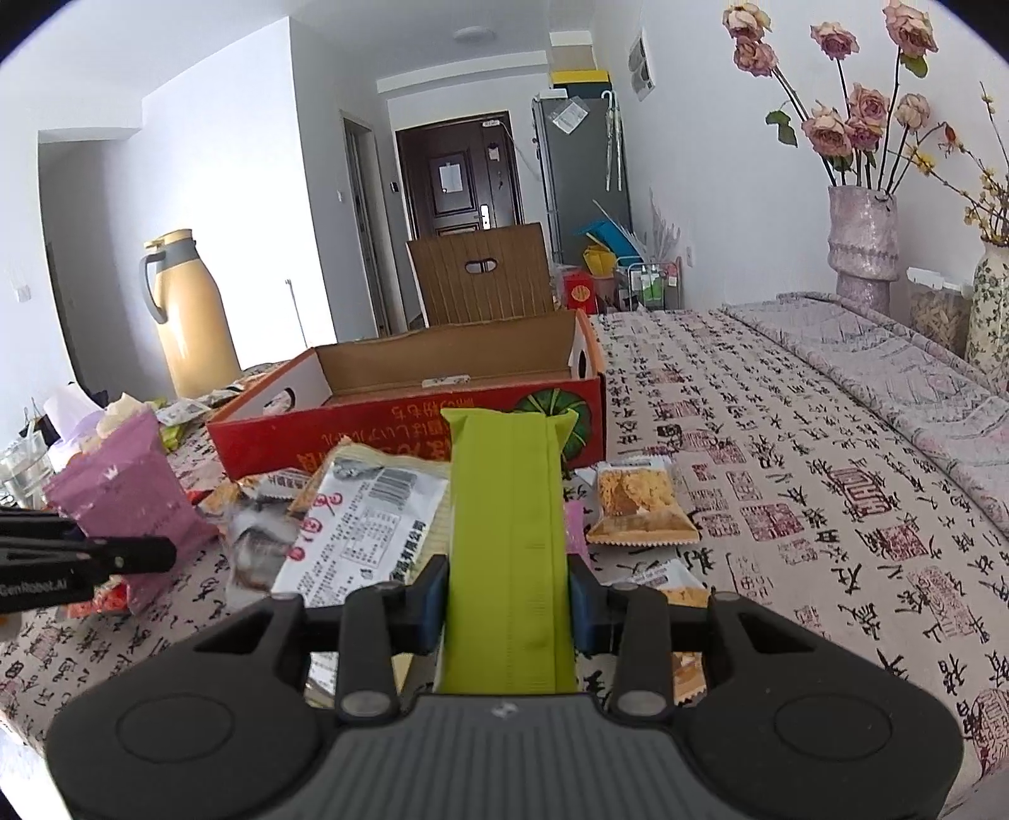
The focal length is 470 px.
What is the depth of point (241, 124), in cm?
205.6
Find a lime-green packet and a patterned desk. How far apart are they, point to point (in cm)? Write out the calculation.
Lime-green packet: pixel (508, 518), depth ~ 13.2 cm
Patterned desk: pixel (789, 480), depth ~ 28.0 cm
Offset in the image plane ~ 19.3 cm
Depth offset = 28.0 - 13.2 = 14.8 cm
Straight-line distance = sqrt(offset in the image plane**2 + depth offset**2) = sqrt(19.3**2 + 14.8**2) = 24.3 cm
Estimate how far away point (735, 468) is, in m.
0.303
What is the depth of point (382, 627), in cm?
7.7
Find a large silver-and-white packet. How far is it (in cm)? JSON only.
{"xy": [366, 530], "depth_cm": 21.7}
